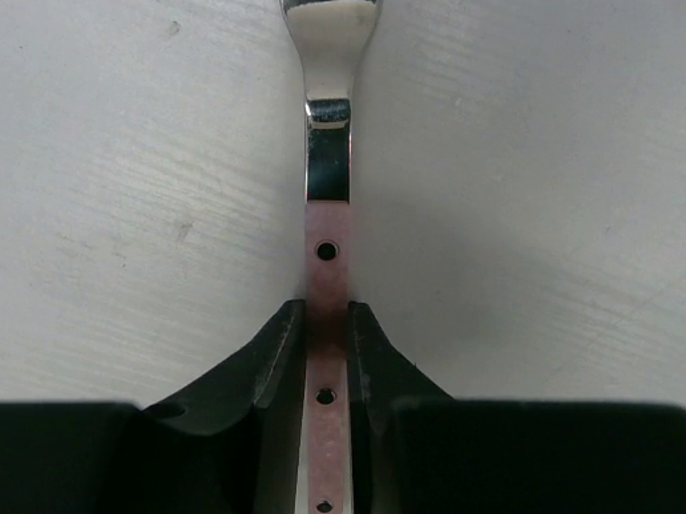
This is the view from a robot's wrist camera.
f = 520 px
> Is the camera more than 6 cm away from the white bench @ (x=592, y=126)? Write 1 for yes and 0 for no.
1
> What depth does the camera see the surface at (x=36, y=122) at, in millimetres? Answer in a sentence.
The surface at (x=36, y=122) appears at a camera distance of 130 mm.
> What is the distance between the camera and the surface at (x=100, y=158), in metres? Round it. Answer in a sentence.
The surface at (x=100, y=158) has a depth from the camera of 0.13 m.
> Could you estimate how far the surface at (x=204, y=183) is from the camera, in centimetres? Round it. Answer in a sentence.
Seen from the camera, the surface at (x=204, y=183) lies at a depth of 14 cm.
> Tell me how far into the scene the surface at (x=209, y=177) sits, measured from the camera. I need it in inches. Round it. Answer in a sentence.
Relative to the camera, the surface at (x=209, y=177) sits at a depth of 5 in.
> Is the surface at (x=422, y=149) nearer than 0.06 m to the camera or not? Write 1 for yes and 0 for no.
0
